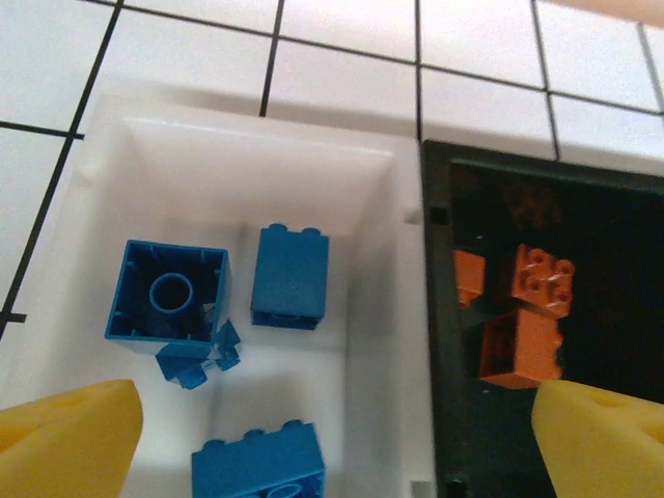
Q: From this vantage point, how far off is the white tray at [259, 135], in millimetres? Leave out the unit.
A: 151
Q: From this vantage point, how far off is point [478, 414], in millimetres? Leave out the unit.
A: 203
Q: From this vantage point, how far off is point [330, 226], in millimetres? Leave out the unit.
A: 209
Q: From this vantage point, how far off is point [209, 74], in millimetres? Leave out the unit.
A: 252
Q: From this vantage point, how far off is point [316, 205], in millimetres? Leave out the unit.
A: 190
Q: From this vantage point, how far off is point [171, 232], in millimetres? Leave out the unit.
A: 207
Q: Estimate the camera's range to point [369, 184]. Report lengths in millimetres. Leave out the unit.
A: 172
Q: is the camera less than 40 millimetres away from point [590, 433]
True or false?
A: False.
